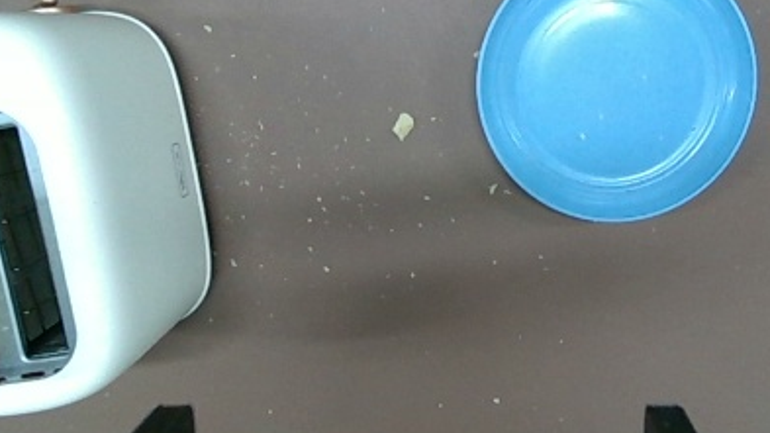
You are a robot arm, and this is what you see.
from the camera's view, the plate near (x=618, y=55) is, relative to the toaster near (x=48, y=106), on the right.
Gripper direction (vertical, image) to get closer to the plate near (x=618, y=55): up.
